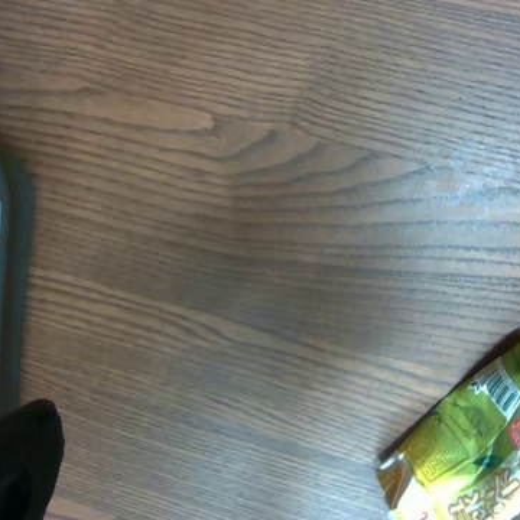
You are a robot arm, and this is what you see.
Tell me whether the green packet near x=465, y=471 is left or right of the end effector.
right
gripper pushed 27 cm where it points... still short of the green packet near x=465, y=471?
no
